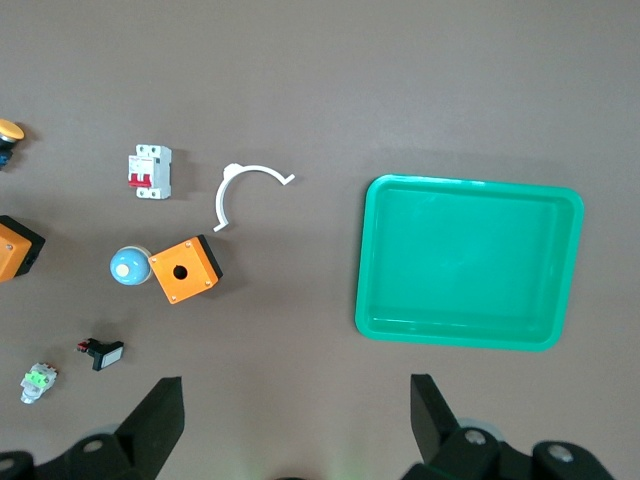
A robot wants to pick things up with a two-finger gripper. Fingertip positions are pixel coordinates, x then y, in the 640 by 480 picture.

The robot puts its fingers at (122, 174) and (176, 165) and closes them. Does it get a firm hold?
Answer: Yes

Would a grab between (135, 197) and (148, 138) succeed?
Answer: Yes

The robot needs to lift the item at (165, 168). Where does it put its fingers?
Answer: [[125, 160], [173, 182]]

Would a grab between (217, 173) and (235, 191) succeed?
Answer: Yes

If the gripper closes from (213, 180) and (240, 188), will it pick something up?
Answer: Yes

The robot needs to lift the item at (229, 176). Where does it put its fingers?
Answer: [[225, 161], [240, 183]]

